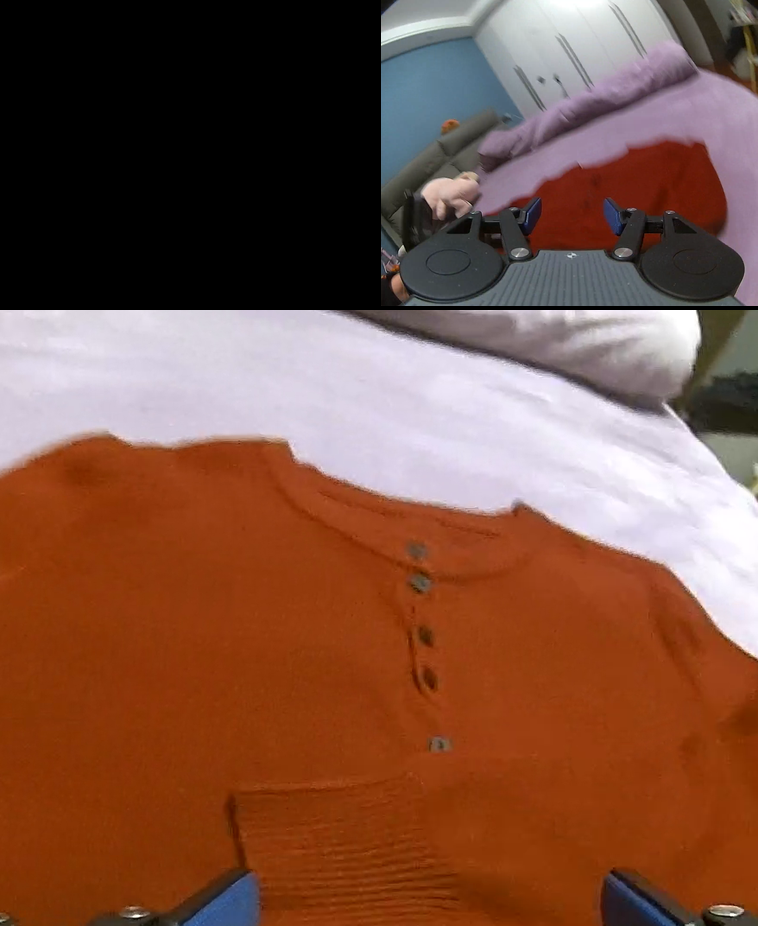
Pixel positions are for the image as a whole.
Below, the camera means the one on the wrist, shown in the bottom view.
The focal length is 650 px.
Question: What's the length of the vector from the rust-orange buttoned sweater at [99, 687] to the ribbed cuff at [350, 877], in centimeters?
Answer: approx. 11.8 cm

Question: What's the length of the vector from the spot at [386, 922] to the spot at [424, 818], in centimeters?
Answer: approx. 4.9 cm

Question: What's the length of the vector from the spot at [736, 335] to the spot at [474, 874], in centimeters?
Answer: approx. 333.9 cm

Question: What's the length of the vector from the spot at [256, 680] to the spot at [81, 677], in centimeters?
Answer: approx. 7.1 cm

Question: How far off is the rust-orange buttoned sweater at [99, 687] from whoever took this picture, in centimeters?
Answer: approx. 23.1 cm

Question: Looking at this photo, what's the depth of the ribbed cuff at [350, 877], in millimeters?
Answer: approx. 205 mm

